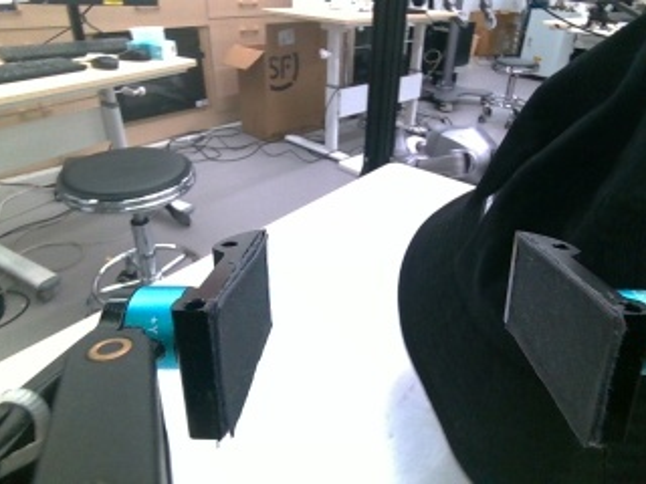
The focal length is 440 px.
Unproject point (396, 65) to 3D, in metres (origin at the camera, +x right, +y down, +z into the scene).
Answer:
(0.247, -0.589, 1.446)

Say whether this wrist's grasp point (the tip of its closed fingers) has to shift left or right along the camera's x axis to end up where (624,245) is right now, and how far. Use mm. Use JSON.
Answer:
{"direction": "right", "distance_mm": 105}

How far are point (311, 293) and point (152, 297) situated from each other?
40.4 centimetres

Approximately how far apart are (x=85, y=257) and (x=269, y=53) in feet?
4.867

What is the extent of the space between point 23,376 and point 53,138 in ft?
5.106

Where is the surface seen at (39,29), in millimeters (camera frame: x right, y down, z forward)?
(-1237, -932, 1974)

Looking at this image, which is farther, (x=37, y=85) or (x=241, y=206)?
(x=241, y=206)

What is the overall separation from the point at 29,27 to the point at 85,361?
2439 mm

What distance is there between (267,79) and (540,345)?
2618 mm

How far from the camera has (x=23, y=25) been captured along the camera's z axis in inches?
76.07

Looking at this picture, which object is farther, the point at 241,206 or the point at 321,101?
the point at 321,101

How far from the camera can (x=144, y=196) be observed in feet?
3.415

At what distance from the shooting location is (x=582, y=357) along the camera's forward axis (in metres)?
0.074

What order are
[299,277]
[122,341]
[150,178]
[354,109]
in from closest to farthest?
[122,341] < [299,277] < [150,178] < [354,109]

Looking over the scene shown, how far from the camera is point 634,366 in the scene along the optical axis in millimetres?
65

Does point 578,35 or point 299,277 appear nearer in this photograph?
point 299,277

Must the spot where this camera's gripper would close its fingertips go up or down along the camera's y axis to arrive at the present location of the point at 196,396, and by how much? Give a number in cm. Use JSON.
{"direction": "down", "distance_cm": 1.9}

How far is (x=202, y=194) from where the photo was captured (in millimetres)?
2054

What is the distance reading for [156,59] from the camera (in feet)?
5.113

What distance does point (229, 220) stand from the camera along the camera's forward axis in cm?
185.4

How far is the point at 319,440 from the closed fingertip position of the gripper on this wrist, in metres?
0.265

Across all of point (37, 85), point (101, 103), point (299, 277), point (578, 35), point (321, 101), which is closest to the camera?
point (299, 277)

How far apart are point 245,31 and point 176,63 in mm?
1427

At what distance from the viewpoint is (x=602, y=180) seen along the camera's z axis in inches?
7.23

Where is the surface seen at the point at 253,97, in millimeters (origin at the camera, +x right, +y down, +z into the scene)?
(-412, -863, 2641)

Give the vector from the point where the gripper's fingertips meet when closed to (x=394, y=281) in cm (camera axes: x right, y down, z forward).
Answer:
(6.7, 3.8, 39.0)

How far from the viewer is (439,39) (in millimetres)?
3446
